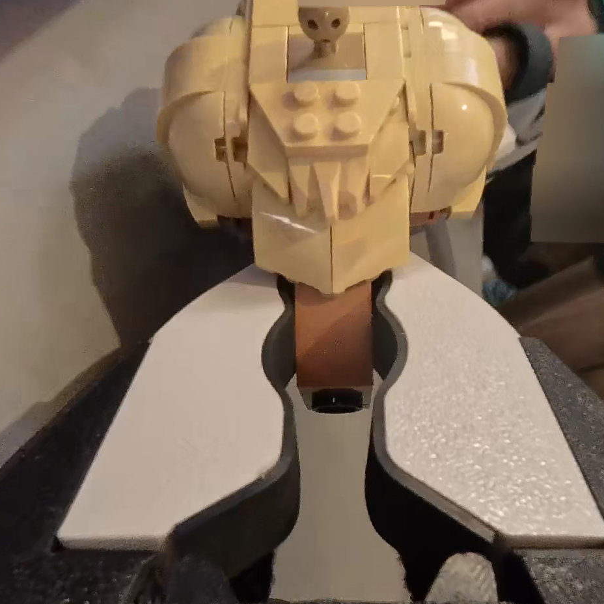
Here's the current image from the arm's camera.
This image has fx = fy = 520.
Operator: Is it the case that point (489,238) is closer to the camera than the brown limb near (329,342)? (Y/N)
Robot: N
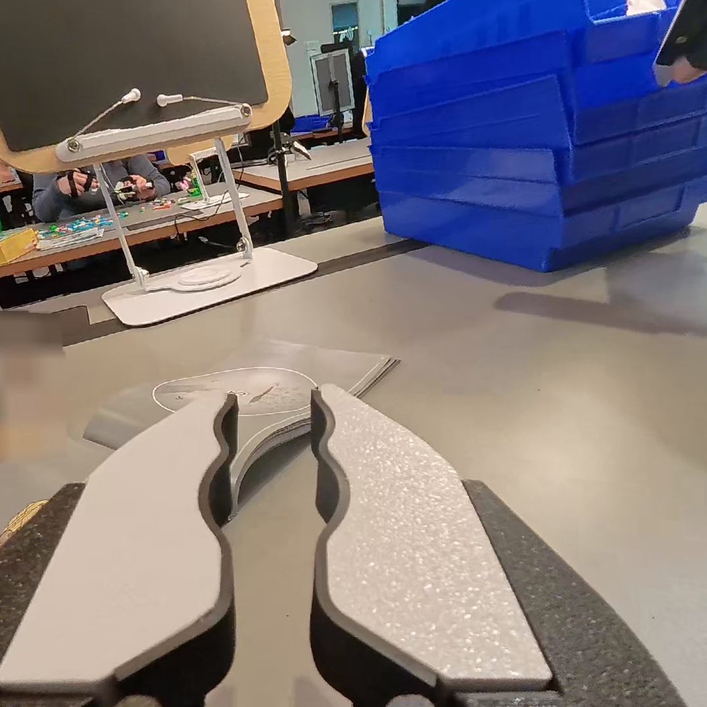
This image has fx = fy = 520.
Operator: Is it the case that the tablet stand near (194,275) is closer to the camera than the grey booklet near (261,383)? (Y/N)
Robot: N
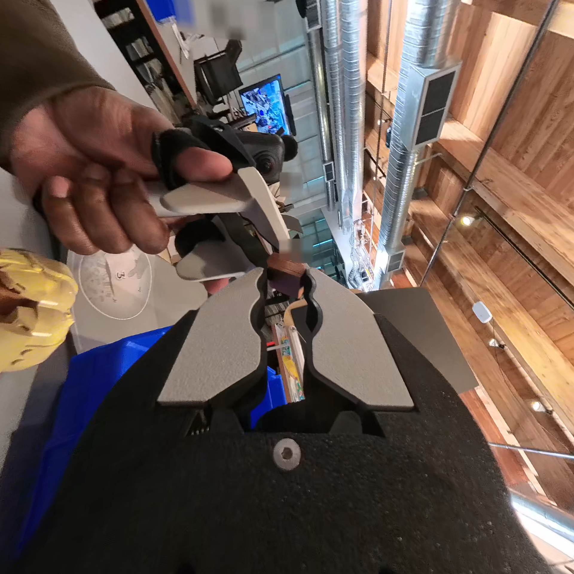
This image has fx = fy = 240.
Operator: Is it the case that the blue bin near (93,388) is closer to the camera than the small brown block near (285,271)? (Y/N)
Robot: N
